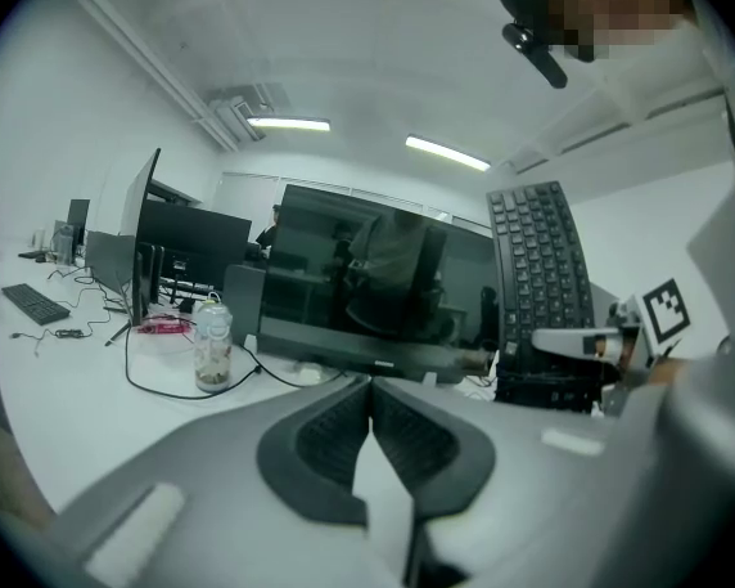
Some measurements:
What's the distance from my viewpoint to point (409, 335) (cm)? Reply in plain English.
The distance from the camera to point (409, 335) is 43.5 centimetres.
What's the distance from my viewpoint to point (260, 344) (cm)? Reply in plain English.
The distance from the camera to point (260, 344) is 52.8 centimetres.
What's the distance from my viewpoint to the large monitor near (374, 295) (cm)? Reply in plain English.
The distance from the camera to the large monitor near (374, 295) is 41.7 centimetres.
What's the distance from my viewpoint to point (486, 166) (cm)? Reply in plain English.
The distance from the camera to point (486, 166) is 212.3 centimetres.
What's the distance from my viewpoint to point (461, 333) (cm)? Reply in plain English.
The distance from the camera to point (461, 333) is 44.7 centimetres.
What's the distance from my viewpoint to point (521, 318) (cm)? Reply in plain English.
The distance from the camera to point (521, 318) is 20.9 centimetres.
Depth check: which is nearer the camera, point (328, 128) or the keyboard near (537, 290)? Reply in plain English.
For point (328, 128) versus the keyboard near (537, 290), closer to the camera is the keyboard near (537, 290).
